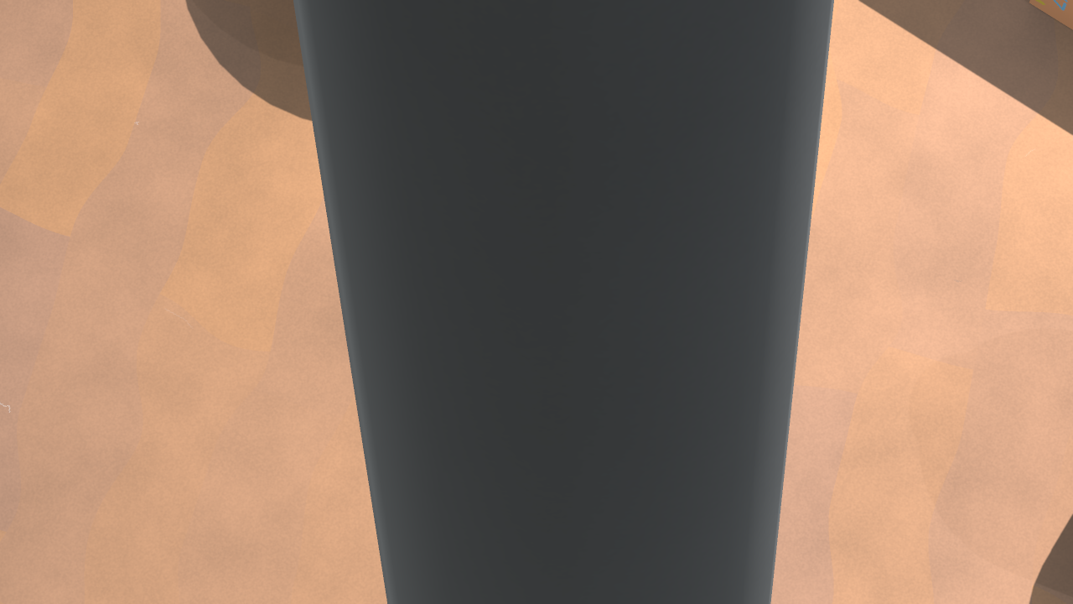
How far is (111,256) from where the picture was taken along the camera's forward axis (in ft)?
2.880

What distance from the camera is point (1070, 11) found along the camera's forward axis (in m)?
0.897

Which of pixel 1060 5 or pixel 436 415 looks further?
pixel 1060 5

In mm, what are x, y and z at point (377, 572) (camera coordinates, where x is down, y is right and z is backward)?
(77, -45, -843)

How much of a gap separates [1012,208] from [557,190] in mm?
665

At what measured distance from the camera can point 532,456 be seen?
0.274 meters

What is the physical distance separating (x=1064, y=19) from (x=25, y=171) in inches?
12.47

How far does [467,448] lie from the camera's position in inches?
10.92

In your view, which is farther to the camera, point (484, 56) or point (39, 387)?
point (39, 387)

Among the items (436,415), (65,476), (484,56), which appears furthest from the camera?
(65,476)

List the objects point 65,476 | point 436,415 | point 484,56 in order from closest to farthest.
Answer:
point 484,56
point 436,415
point 65,476

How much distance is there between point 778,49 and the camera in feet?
0.758

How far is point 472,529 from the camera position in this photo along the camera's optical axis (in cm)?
29.2

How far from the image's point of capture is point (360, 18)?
0.741 feet

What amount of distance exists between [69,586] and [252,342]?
0.089 m

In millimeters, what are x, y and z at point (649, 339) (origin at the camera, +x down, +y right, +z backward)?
(3, 10, -257)

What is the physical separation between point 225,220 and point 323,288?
0.037 m

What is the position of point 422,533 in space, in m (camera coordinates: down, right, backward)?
(0.023, -0.012, -0.302)

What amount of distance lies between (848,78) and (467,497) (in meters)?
0.628

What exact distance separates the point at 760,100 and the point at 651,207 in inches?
0.50

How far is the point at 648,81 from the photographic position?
0.223 metres

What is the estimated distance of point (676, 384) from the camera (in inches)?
10.49
